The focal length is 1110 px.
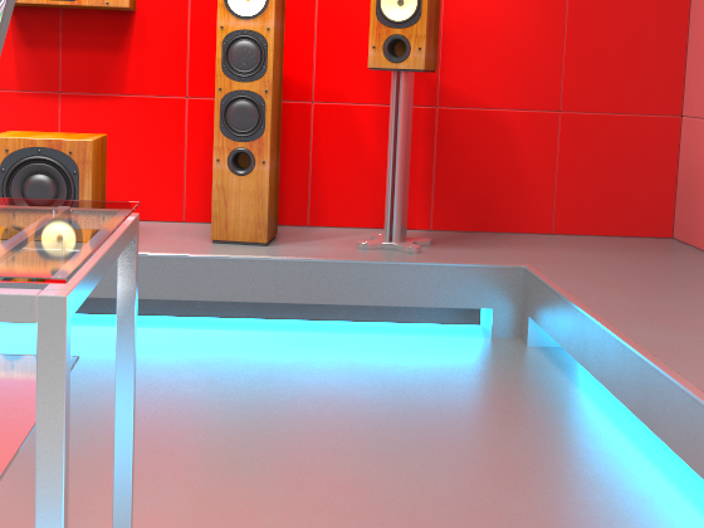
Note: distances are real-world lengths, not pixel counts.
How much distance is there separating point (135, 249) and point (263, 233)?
2.48 meters

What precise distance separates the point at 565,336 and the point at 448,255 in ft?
2.46

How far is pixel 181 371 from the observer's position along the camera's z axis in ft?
10.6

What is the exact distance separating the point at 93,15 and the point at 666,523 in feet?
9.78

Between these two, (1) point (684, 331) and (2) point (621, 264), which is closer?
(1) point (684, 331)

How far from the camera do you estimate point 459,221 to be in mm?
4538

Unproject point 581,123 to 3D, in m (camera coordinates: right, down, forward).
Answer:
(0.93, -0.57, 4.51)

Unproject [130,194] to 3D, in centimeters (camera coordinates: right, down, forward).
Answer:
(-89, -28, 442)

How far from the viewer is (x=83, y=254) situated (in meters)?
1.06

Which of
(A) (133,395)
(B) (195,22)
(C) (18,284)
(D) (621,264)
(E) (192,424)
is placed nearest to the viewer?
(A) (133,395)

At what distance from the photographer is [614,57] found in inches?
176

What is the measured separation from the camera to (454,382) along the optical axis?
3.24m

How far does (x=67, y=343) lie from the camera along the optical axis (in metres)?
0.95

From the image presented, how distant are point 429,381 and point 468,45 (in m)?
1.70

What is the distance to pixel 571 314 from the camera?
3.21 meters

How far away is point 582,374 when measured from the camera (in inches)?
134

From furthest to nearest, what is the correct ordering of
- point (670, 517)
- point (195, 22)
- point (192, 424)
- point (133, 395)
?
point (195, 22)
point (192, 424)
point (670, 517)
point (133, 395)

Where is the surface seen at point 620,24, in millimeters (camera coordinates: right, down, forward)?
(1075, -960, 4453)

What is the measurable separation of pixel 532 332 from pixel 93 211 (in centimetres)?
254

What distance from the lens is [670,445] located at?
244 cm

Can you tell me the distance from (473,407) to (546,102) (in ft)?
6.10

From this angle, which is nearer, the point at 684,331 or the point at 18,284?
the point at 684,331

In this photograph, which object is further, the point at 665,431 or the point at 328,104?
the point at 328,104
